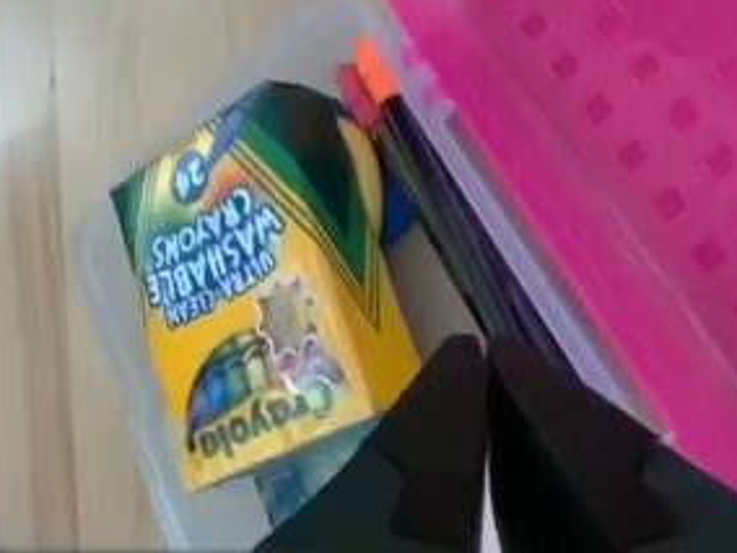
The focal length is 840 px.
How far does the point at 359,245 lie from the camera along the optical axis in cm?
23.5

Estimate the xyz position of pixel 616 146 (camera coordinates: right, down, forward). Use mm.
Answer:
(68, -36, 226)

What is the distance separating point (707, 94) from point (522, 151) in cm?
5.0

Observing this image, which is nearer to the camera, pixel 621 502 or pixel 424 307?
pixel 621 502

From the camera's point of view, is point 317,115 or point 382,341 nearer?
point 382,341

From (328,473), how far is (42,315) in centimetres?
16.3

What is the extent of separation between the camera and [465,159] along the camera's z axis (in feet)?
0.72

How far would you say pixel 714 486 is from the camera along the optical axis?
0.218 feet

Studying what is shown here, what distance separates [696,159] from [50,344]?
0.837 ft

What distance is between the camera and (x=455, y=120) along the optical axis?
0.23m

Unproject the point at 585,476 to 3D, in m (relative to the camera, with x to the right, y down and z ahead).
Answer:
(0.018, 0.016, 0.069)

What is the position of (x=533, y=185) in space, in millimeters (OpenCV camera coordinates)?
(44, -24, 222)

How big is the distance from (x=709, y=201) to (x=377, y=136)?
98mm

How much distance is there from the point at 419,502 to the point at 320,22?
0.821 feet

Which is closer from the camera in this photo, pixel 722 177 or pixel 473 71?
pixel 722 177

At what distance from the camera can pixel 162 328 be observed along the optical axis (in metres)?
0.25

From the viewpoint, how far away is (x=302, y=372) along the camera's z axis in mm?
221

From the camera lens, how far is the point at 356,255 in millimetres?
233

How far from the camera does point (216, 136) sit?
24.2 cm

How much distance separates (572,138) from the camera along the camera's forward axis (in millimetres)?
233

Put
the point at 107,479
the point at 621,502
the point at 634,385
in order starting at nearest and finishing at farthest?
the point at 621,502
the point at 634,385
the point at 107,479

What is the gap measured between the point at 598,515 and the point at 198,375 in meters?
0.19

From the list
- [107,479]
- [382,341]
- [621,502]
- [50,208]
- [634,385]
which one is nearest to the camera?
[621,502]
